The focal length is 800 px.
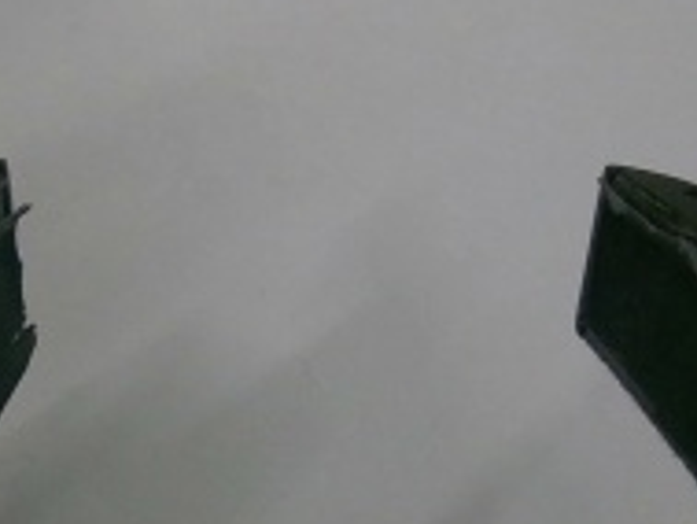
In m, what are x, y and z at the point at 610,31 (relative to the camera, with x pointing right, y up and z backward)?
(0.065, 0.059, -0.210)

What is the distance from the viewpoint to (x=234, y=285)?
0.475ft

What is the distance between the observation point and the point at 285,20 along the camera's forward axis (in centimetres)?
18.5

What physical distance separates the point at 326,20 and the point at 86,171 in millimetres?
71

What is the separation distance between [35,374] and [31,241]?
0.026 meters

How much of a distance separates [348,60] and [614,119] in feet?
0.206

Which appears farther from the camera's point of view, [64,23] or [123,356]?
[64,23]

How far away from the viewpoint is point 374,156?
0.555 feet

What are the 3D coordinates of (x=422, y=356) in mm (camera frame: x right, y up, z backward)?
(13, -17, -147)

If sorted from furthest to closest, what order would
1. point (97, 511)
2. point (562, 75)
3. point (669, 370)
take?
point (562, 75), point (97, 511), point (669, 370)

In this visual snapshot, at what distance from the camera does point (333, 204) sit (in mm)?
160

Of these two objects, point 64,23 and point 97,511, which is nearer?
point 97,511

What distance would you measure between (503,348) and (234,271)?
51 millimetres

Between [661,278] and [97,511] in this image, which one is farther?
[97,511]

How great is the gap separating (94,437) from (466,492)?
0.061m

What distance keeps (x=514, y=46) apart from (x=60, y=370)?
13.2 centimetres

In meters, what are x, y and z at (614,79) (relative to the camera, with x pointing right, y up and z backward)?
(0.063, 0.044, -0.200)

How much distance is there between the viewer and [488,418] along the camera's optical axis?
143 mm

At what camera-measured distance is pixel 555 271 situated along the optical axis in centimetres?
16.4

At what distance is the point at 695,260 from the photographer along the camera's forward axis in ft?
0.281

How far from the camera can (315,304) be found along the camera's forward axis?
0.481ft

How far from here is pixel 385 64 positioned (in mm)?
185

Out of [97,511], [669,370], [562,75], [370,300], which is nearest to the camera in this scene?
[669,370]
